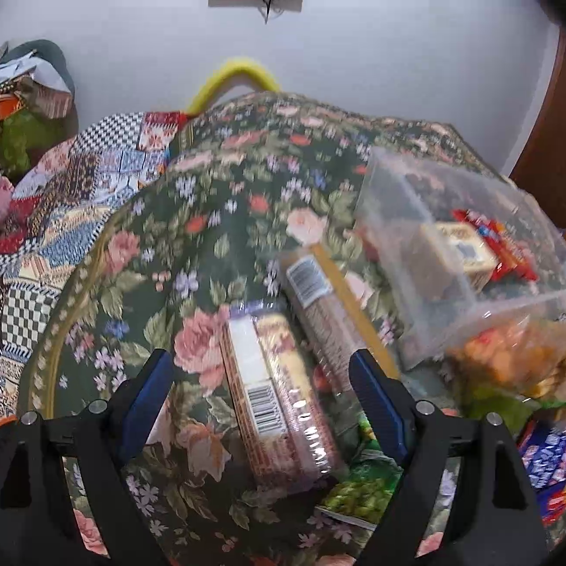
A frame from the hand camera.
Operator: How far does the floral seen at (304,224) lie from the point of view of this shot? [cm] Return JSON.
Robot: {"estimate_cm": 23.6}
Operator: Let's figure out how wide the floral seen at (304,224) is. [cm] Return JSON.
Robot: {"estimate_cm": 3.5}
